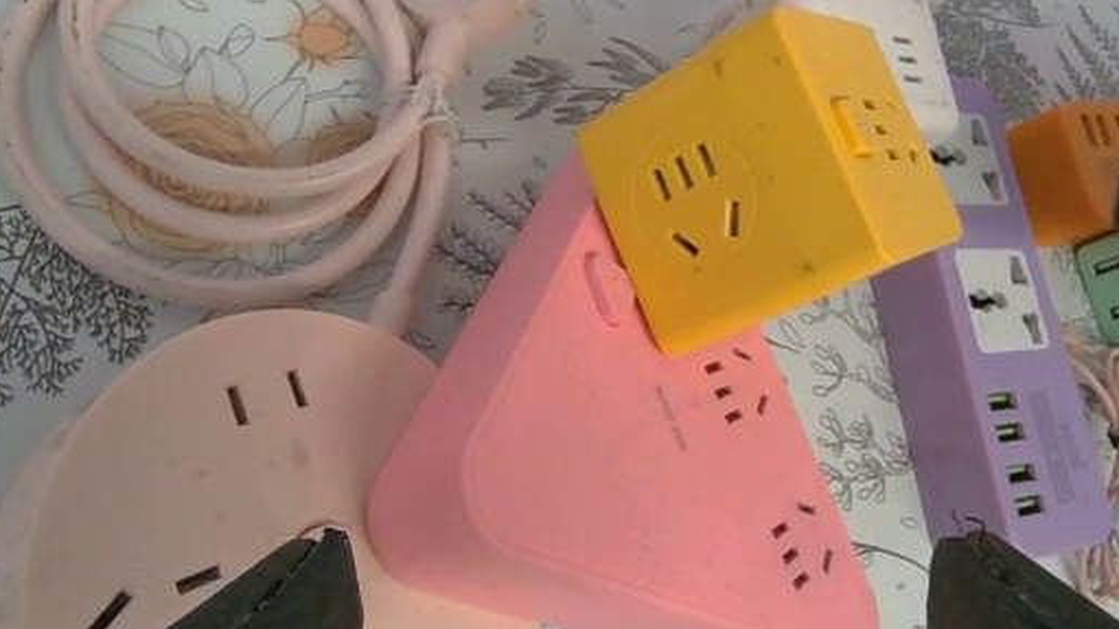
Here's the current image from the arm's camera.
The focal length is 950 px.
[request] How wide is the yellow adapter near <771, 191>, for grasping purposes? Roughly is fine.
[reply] Something like 77 mm.
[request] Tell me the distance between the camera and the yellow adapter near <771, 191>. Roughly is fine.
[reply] The depth is 197 mm.
